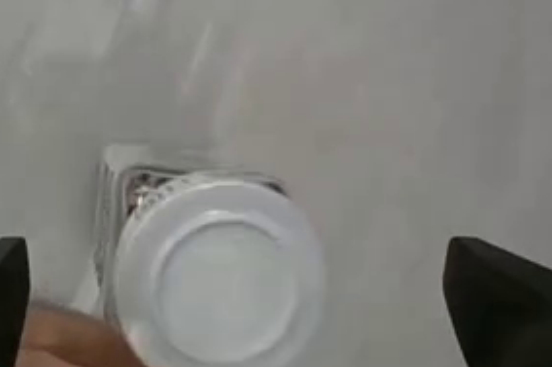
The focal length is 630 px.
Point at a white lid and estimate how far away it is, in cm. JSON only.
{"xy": [217, 272], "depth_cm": 12.7}
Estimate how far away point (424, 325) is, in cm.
26.2
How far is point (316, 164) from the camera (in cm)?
24.5
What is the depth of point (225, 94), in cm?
23.6
